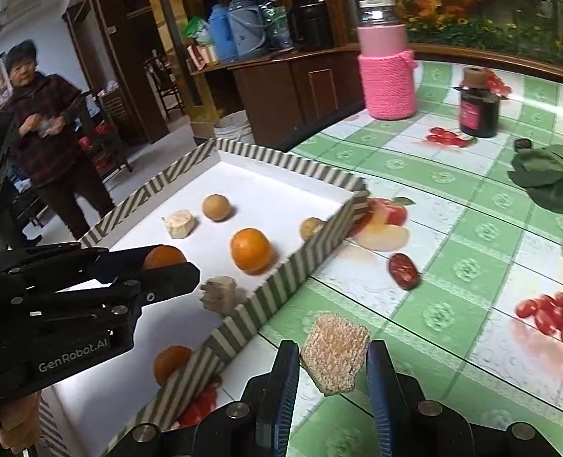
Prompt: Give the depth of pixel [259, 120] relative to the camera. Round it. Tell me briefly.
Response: It's about 169 centimetres away.

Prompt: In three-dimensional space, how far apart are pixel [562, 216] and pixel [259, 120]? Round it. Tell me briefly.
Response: Roughly 164 centimetres in a straight line.

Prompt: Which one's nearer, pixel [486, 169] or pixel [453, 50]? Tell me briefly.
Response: That would be pixel [486, 169].

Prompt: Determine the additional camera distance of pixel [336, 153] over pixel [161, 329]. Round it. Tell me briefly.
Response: About 15 centimetres.

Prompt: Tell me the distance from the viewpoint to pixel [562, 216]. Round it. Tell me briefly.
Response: Depth: 21 centimetres.

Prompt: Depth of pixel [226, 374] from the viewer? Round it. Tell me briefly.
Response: 19 centimetres or so.

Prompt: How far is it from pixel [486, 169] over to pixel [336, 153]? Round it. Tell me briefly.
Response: About 18 centimetres.

